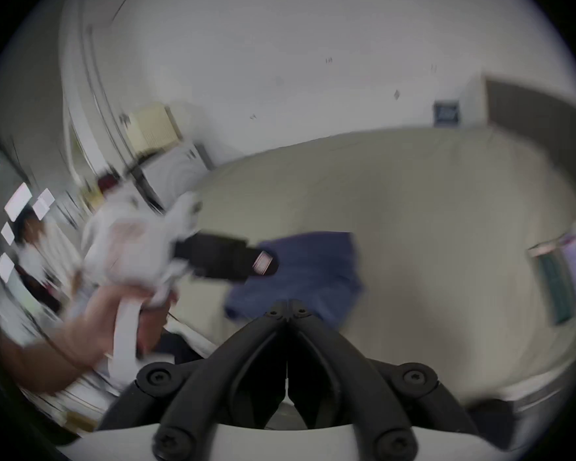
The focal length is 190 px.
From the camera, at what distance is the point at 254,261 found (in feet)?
0.64

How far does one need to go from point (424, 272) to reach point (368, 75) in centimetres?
108.7

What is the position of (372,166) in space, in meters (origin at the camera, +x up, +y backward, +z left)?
(0.206, -0.542, -0.275)

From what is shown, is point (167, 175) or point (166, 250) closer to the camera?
point (166, 250)

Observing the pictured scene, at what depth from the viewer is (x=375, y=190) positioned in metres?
0.44

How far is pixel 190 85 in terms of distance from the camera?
111.7 cm

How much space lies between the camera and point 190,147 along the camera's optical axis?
4.356 feet

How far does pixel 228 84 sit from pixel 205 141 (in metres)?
0.61

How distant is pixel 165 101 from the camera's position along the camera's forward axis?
1.30 meters

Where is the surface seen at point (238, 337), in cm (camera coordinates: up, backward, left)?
(-4.6, -7.1, 2.1)

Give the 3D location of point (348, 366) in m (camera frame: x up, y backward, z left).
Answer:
(-0.048, -0.052, -0.021)

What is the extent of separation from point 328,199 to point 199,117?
1.53 metres

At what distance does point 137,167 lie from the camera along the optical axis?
3.677ft

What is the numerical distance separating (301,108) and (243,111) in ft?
1.50

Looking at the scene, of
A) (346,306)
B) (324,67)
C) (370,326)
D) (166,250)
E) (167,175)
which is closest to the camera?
(166,250)

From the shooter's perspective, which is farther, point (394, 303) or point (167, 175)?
point (167, 175)

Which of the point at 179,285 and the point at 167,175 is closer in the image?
the point at 179,285

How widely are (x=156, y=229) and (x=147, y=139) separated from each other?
1.64m

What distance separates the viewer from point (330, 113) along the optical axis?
0.99 metres

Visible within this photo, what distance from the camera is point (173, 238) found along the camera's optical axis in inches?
6.92

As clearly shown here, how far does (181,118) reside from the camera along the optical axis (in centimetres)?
138.8

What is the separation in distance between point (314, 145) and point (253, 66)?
0.72 metres

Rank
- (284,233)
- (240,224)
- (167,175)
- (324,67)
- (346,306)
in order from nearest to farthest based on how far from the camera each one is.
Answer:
(346,306) → (284,233) → (240,224) → (324,67) → (167,175)
